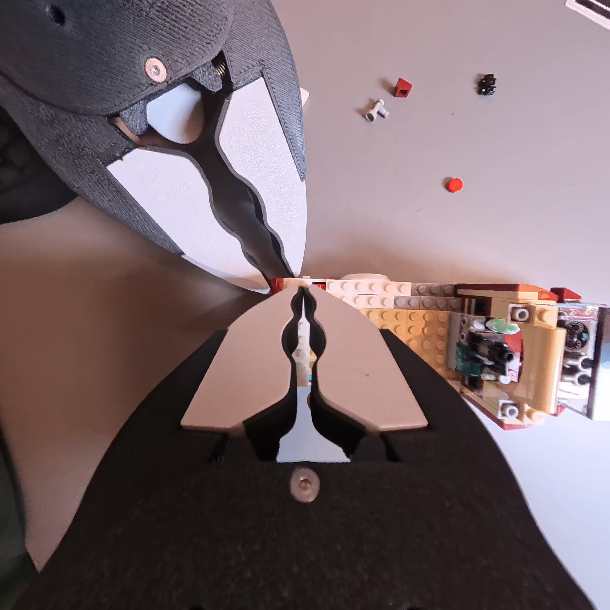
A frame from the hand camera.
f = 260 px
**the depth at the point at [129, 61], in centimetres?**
Maybe 7.8 centimeters.

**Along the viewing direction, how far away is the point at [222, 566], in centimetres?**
I'd estimate 4.0 centimeters.

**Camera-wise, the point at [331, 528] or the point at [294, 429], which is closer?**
It looks like the point at [331, 528] is nearer.

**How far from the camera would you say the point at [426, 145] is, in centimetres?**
It's roughly 16.0 centimeters from the lens.

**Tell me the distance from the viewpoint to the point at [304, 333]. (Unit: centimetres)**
About 15.2 centimeters.

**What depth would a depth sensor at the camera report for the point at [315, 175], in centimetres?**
The camera is 16.4 centimeters from the point at [315, 175].

